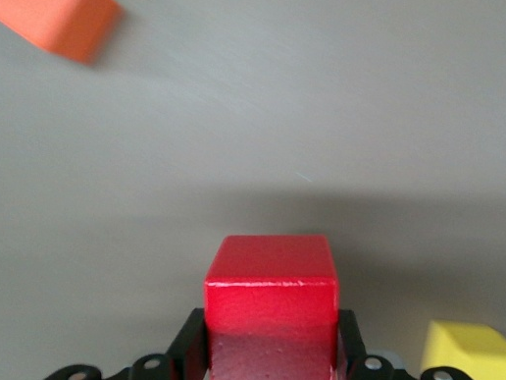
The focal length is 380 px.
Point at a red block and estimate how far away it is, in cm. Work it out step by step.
Position in the image: (270, 285)
Edges: (205, 314), (337, 314)
Size in the image = 337 - 205 = 132 px
Real size: about 5.1 cm
Distance = focal length * real size / size in the image = 380 * 5.1 / 132 = 14.7 cm
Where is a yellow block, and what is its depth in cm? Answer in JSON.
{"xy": [475, 349], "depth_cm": 26.4}
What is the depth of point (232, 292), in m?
0.14
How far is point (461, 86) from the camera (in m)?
0.28
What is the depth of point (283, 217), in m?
0.29
